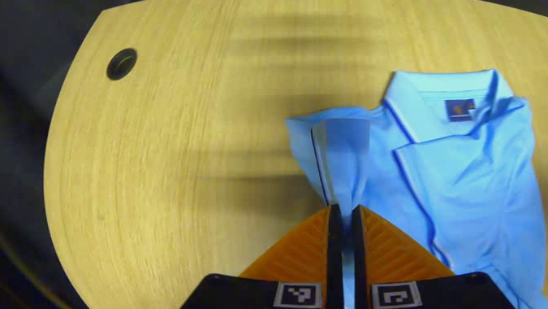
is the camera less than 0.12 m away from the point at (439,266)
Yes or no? yes
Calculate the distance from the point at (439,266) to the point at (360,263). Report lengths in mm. 32 mm
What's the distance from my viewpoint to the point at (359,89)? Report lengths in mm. 255 mm
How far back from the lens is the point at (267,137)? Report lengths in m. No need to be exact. 0.26 m
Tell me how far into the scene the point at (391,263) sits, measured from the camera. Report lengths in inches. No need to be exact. 4 in
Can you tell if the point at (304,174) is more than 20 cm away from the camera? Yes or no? yes
